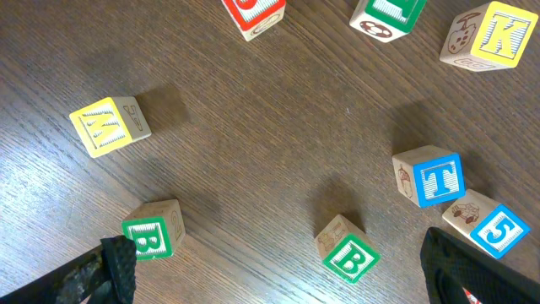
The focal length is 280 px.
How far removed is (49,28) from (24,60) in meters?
0.030

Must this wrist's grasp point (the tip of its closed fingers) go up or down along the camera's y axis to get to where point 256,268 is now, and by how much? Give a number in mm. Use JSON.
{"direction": "down", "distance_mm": 60}

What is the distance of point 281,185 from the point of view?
0.685ft

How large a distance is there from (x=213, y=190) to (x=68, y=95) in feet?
0.407

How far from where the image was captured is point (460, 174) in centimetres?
17.5

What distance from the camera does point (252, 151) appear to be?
204mm

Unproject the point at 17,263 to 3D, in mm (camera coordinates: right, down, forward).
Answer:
(-205, 90, 221)

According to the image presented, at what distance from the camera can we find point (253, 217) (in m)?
0.214

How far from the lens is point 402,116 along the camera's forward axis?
199mm

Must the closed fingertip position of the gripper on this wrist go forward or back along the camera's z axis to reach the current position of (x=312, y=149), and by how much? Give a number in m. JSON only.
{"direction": "forward", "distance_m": 0.108}

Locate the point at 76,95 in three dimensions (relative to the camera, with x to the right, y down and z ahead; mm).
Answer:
(-139, -41, 195)

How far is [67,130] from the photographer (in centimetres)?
20.0

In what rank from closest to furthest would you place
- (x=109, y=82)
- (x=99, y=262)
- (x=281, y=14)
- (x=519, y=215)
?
(x=99, y=262) < (x=281, y=14) < (x=109, y=82) < (x=519, y=215)

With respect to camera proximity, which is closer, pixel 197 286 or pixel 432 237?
pixel 432 237

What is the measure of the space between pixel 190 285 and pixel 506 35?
0.280 metres

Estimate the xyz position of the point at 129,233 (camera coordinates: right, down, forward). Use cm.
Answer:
(-9.5, 5.4, 18.3)

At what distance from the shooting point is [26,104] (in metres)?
0.196

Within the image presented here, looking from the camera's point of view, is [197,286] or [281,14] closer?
[281,14]

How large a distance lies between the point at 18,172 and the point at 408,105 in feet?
0.968

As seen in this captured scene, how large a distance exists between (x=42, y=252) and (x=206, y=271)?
132mm

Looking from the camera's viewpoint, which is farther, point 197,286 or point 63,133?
point 197,286

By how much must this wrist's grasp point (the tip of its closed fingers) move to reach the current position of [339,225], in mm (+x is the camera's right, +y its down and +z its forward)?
(52, 20, 106)

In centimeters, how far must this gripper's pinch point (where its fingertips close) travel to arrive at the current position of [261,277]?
14.6

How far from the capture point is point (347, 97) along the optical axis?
0.196m

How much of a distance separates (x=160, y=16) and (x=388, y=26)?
0.147 m

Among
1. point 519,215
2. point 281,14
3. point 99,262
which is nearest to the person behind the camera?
point 99,262

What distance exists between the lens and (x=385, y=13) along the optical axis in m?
0.156
